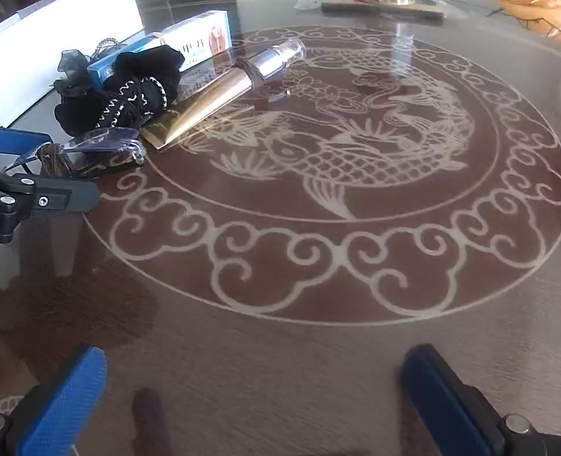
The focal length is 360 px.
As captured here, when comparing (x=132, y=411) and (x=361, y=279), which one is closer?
(x=132, y=411)

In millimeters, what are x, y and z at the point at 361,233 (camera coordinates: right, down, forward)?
(36, 2, 157)

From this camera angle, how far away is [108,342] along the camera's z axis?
0.13m

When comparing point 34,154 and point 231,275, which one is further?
point 34,154

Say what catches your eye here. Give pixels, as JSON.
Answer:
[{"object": "glasses", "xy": [95, 149]}]

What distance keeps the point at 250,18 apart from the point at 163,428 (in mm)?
444

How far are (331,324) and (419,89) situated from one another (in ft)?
0.66

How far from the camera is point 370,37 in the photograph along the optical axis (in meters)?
0.32

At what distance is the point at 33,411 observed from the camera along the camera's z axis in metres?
0.06

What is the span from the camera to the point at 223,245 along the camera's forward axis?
0.16m

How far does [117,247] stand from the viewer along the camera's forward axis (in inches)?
6.47

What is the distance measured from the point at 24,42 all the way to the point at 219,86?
263 millimetres

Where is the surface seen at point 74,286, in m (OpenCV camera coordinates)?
(-0.100, 0.028, 0.150)

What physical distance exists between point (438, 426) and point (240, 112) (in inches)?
8.47

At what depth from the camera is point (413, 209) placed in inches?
6.42

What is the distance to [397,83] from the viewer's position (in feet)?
0.81

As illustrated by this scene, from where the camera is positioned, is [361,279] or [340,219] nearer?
[361,279]

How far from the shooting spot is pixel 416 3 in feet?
1.26
